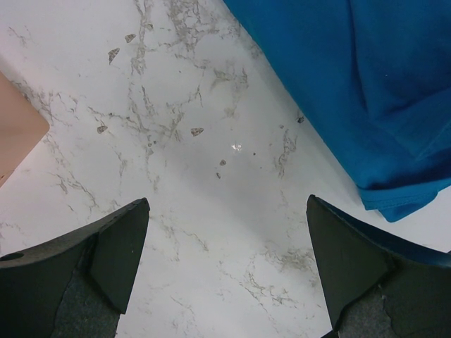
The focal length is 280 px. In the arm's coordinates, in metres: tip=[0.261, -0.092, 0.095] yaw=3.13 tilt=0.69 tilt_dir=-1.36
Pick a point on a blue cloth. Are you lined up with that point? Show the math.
Blue cloth: at (363, 66)
Going straight down, the gripper lands at: (246, 171)
Gap right in the image ≈ 0.083 m
Gap up in the image ≈ 0.078 m
Image right, in the arm's axes = (cos(yaw), sin(yaw)) = (cos(3.13), sin(3.13)) = (-1.000, 0.012)
Image up, in the arm's axes = (-sin(yaw), cos(yaw)) = (-0.012, -1.000)
Move = gap right × image right + gap up × image up = 0.083 × (-1.000, 0.012) + 0.078 × (-0.012, -1.000) = (-0.084, -0.077) m
New position = tip + move = (0.261, -0.092) + (-0.084, -0.077) = (0.177, -0.169) m
Distance to move = √((-0.084)² + (-0.077)²) = 0.114 m
Lined up (within 0.02 m)? 0.114 ≥ 0.02, so no
